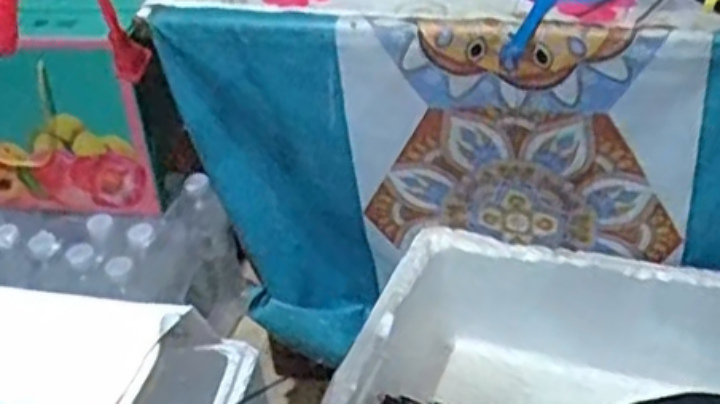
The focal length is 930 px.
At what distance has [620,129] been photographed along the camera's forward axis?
0.821m

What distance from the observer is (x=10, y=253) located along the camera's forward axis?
1111 millimetres

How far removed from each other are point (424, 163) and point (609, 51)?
0.212 m

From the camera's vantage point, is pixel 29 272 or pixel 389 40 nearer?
pixel 389 40

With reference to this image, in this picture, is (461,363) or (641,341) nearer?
(641,341)

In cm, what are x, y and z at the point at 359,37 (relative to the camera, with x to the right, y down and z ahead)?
(-0.1, -14.5, 81.2)

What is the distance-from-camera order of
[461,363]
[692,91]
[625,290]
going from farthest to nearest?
1. [461,363]
2. [625,290]
3. [692,91]

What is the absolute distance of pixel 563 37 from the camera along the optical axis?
0.772m

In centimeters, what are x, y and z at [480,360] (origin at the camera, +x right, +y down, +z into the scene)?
(12.8, 16.8, 99.3)

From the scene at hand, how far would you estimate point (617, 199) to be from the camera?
2.867ft

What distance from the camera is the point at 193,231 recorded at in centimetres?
115.5

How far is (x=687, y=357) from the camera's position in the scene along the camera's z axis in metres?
0.898

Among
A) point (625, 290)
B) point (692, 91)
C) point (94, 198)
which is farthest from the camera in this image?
point (94, 198)

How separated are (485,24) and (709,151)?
0.763 feet

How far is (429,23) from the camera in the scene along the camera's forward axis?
0.789m

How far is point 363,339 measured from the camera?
86.1 centimetres

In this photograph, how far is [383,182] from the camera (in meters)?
0.926

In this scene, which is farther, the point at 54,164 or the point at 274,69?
the point at 54,164

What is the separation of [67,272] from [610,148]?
0.632 meters

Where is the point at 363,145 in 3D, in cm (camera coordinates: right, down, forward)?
(0.4, -5.5, 89.5)

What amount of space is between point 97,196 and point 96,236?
47 millimetres

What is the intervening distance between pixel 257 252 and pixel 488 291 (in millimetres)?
249

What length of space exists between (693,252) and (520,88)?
0.246 meters
